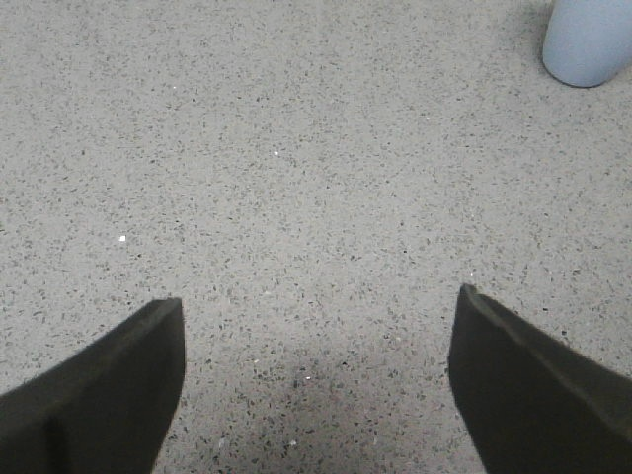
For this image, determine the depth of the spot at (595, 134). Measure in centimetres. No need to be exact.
35
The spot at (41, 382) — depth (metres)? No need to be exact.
0.07
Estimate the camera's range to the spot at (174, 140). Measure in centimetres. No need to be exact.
34
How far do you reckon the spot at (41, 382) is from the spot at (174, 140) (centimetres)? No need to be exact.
29
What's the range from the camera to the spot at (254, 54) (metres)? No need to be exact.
0.38
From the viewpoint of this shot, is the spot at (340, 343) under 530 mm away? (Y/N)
Y
